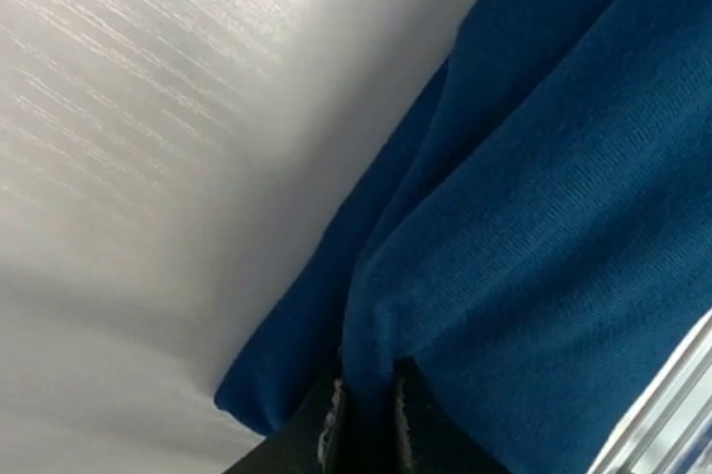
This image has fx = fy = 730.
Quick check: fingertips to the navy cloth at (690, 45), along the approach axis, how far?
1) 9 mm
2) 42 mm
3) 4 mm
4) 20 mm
2)
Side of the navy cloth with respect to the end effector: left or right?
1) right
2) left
1)
